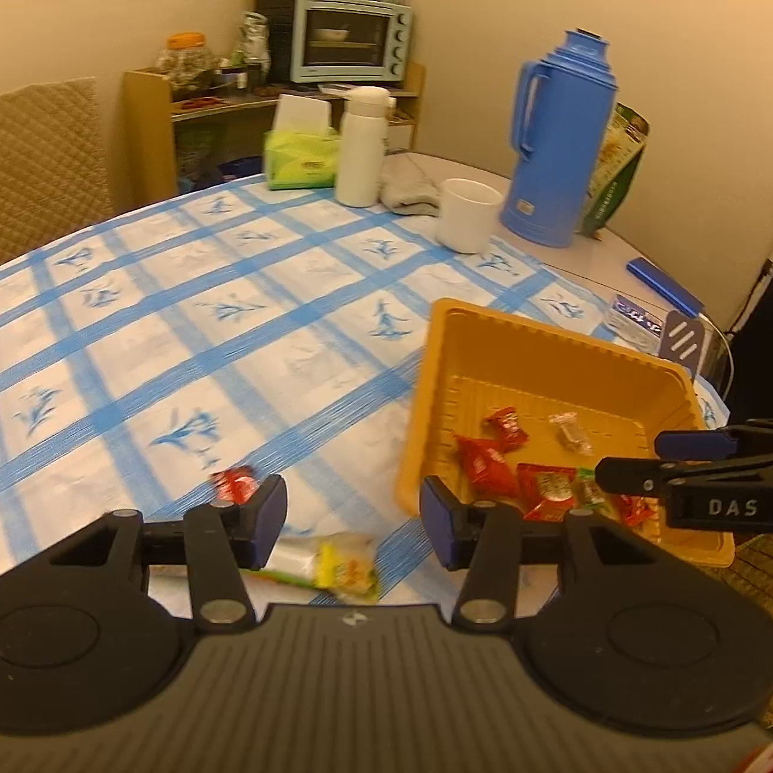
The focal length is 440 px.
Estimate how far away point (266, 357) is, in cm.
40.4
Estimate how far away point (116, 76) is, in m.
0.942
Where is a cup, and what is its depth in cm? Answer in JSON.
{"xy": [469, 205], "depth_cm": 52.1}
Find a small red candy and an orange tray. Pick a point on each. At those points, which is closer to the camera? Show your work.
Small red candy: pixel (489, 473), depth ≈ 30.2 cm
Orange tray: pixel (485, 361), depth ≈ 39.7 cm
Comparison: 30.2 < 39.7
Closer: small red candy
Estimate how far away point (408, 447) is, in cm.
27.2
